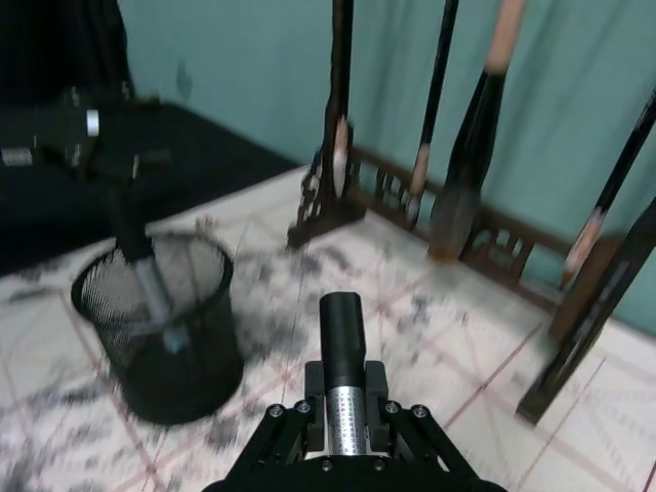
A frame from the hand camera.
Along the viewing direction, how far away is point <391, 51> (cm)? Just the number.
41.7

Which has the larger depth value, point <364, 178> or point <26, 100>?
point <26, 100>

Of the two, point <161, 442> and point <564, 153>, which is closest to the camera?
point <161, 442>

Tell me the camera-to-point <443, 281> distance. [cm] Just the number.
37.9

